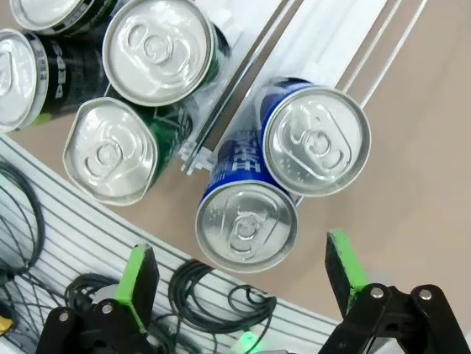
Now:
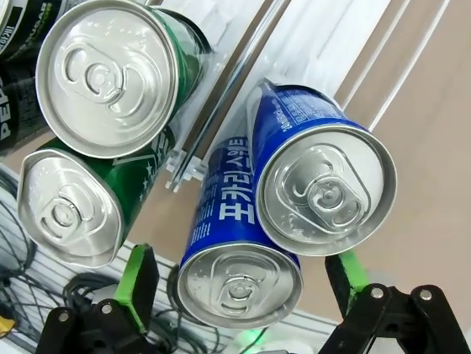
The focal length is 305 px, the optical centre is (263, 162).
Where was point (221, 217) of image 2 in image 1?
[234, 169]
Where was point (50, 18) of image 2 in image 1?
[110, 6]
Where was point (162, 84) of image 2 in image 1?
[200, 55]
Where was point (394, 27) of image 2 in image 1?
[381, 41]
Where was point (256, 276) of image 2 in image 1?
[261, 214]
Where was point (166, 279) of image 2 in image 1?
[167, 282]
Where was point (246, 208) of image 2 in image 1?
[253, 164]
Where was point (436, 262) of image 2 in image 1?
[428, 263]
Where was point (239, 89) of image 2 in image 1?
[248, 90]
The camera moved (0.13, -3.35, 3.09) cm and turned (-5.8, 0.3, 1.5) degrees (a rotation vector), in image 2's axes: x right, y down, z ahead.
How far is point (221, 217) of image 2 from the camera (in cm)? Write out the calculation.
Same point in image 1: (234, 169)
Lens distortion: small
Without the rotation = (234, 169) rotated by (5.8, -0.3, -1.5) degrees = (232, 139)
Parallax in y = 139 - 217 = -78 px
Pixels from centre = 139 - 162 = -23 px
Depth = (focal length × move down - pixels from centre × move ahead) / parallax = (305 × (-3.35) - (-23) × 3.09) / (-78) = (-1021.75 - (-71.07)) / (-78) = -950.68 / (-78) = 12.2 cm
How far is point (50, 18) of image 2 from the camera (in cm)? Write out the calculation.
Same point in image 1: (110, 6)
Lens distortion: too large to triangulate
Estimated depth ≈ 8.9 cm
